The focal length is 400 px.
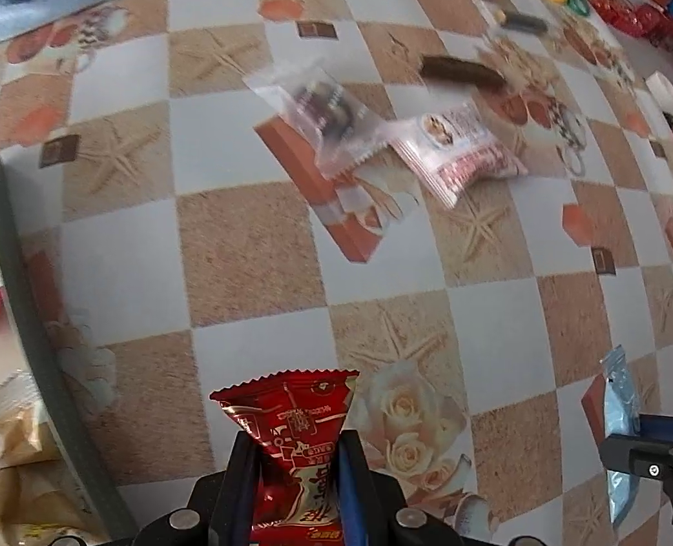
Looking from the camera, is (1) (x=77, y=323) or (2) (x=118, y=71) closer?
(1) (x=77, y=323)

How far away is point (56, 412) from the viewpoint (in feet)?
0.40

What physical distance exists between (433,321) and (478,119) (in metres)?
0.13

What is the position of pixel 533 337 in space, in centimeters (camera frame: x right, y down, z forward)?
(11.4, 3.2, 20.6)

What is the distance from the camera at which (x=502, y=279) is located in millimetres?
210

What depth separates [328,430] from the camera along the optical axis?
0.10 m

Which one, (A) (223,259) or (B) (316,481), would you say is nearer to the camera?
(B) (316,481)

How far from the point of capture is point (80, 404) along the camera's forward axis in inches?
5.82

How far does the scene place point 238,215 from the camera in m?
0.19

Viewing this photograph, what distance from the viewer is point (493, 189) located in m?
0.23

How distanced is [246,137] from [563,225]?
0.20m

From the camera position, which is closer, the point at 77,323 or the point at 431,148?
the point at 77,323

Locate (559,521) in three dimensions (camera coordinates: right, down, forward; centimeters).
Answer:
(14.5, 14.4, 18.2)

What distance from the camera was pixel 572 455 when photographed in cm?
19.4

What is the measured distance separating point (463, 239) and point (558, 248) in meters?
0.07

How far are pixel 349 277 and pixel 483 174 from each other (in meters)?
0.10

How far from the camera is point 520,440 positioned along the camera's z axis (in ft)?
0.62

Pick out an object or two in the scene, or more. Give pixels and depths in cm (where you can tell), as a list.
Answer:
- pink-white packet [460, 155]: 20.2 cm
- yellow-white bag [1, 485]: 9.5 cm
- brown bar [463, 73]: 23.9 cm
- dark-walled box [8, 239]: 14.4 cm
- red snack packet [298, 439]: 10.2 cm
- clear packet [324, 110]
